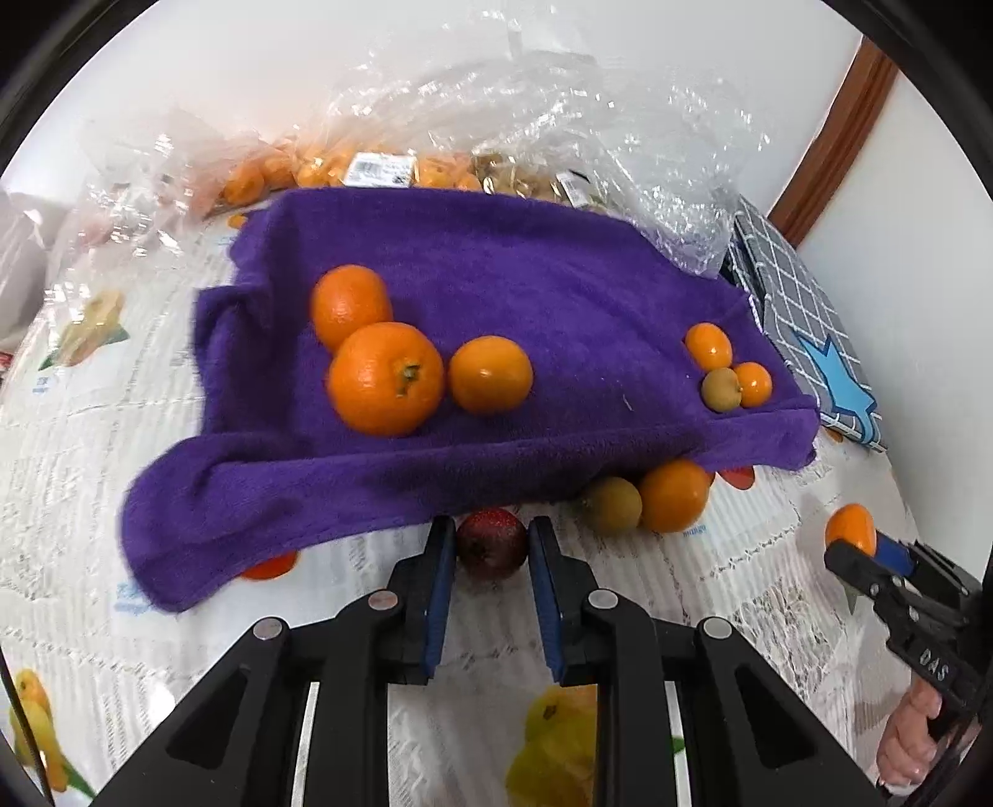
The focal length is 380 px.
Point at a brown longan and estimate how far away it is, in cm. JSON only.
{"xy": [723, 387], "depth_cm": 19.2}
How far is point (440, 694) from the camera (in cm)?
10.3
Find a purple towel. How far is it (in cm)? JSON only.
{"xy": [496, 279], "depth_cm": 22.6}
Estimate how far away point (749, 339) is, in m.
0.235
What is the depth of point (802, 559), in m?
0.167
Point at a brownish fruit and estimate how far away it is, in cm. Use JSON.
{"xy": [612, 506], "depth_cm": 13.7}
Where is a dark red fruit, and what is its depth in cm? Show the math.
Pixel: (489, 547)
Edge pixels: (490, 508), (494, 580)
Span in the image = √((494 − 490)² + (580 − 508)²) = 72 px
True span ≈ 2.3 cm
Depth = focal length × true span / span in the image = 380 × 2.3 / 72 = 12.1 cm
